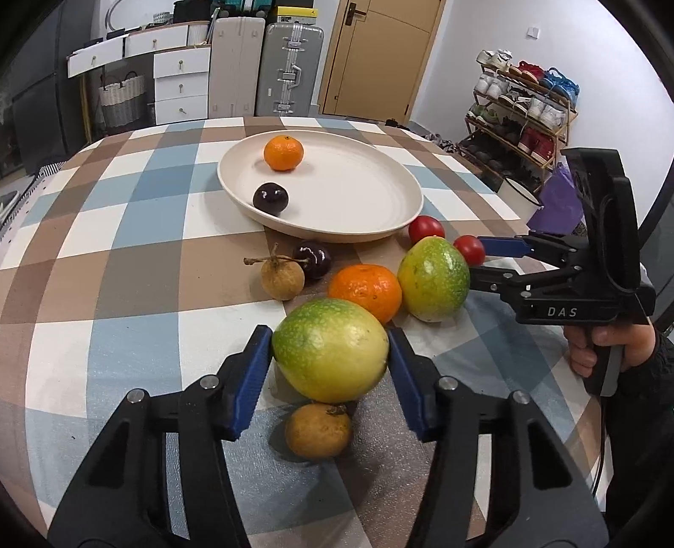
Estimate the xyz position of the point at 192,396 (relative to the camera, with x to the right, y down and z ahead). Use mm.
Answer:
(-45, 39, 66)

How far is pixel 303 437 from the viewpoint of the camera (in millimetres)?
104

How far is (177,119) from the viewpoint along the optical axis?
4.283 feet

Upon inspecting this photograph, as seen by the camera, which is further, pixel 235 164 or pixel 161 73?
pixel 161 73

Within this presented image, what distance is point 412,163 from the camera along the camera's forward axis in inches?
16.30

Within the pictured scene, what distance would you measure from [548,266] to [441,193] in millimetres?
216

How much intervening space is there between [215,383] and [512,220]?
48.5 centimetres

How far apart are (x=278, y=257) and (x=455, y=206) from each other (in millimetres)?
293

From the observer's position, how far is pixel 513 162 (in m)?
1.454

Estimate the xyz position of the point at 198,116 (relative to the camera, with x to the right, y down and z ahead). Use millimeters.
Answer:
(-930, -1060, 1346)

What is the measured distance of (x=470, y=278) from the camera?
171mm

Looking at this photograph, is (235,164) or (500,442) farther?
(235,164)

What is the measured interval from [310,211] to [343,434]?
0.658 feet

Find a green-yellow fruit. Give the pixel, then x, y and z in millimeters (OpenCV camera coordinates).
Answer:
(331, 349), at (-2, 32, 109)

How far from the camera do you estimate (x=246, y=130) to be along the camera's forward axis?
0.360m

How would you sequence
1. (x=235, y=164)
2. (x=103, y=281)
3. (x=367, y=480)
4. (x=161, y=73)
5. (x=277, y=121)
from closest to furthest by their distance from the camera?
(x=367, y=480)
(x=103, y=281)
(x=235, y=164)
(x=277, y=121)
(x=161, y=73)

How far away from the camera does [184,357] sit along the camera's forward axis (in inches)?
5.42

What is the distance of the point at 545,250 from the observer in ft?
0.634
